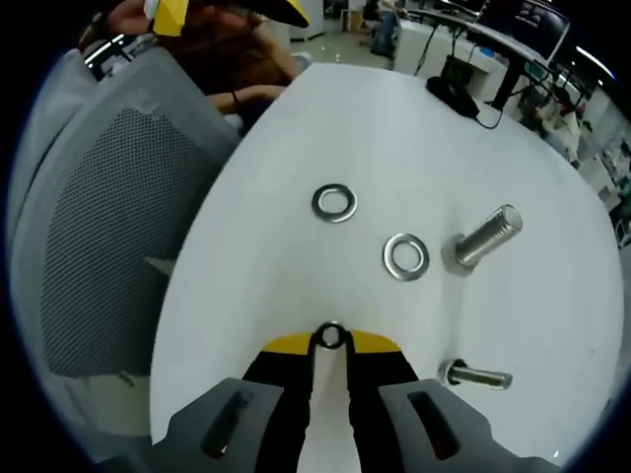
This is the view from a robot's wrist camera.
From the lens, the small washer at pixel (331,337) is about 4.9 inches away.
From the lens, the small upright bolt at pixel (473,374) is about 3.1 inches away.
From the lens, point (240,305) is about 5.2 inches away.
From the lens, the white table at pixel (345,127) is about 8.2 inches away.
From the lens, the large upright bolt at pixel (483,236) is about 4.0 inches away.
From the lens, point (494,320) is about 4.6 inches away.
